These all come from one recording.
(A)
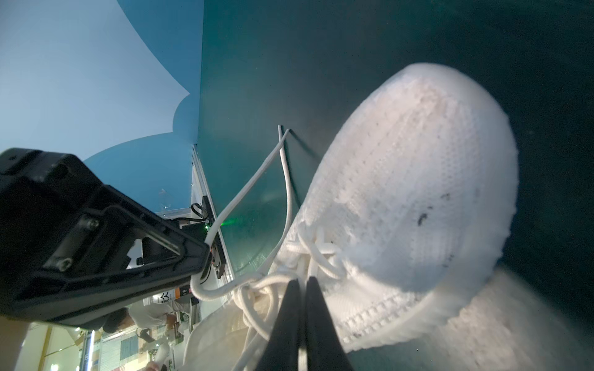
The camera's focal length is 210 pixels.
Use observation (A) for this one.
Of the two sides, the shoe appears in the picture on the right.
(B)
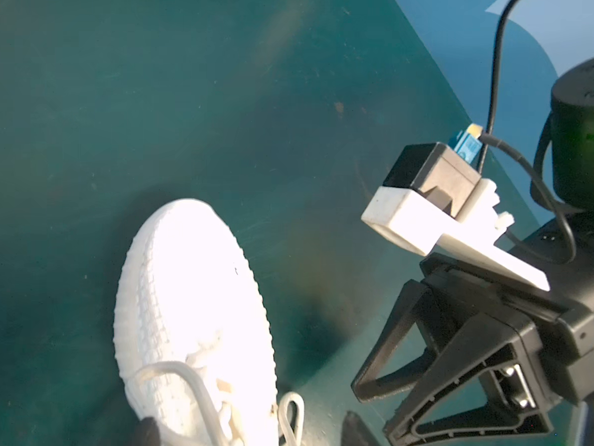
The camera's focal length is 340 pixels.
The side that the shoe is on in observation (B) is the left.
